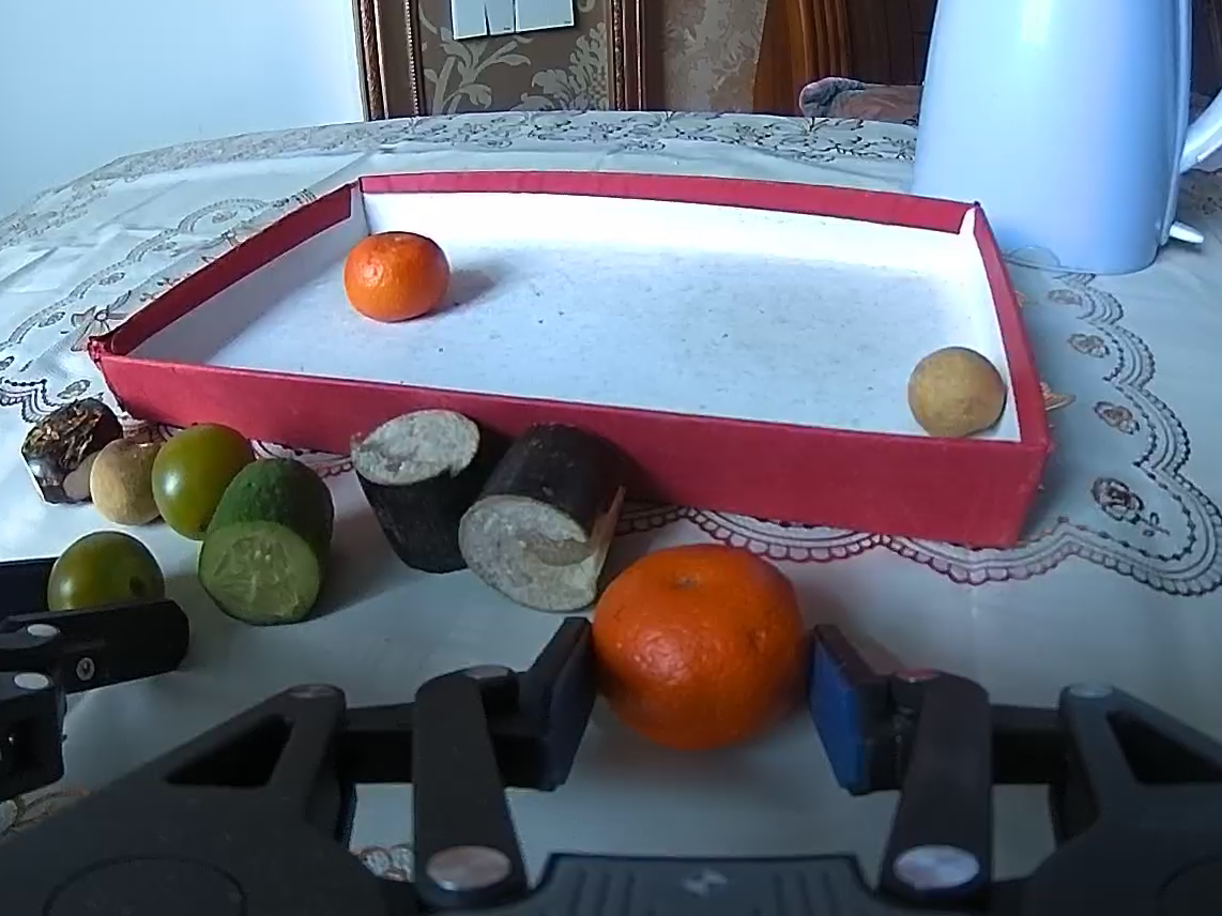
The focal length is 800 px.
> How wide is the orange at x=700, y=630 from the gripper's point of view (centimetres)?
4
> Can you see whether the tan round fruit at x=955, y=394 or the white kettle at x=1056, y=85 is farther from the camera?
white kettle
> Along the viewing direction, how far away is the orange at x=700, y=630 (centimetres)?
13
